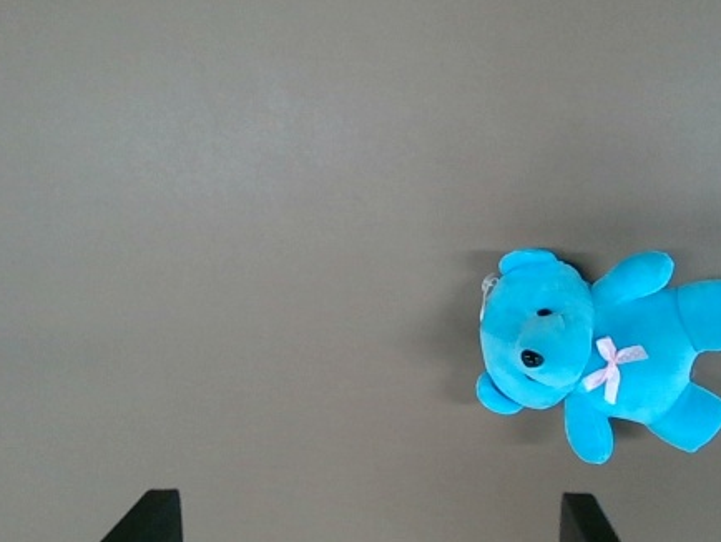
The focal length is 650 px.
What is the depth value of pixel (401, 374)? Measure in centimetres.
55.6 cm

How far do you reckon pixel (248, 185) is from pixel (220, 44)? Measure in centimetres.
11.4 cm

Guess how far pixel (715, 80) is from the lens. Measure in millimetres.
478 mm

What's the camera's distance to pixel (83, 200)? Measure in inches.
22.5 in

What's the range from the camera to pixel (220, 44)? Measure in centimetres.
53.2 cm

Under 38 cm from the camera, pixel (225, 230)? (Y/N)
N

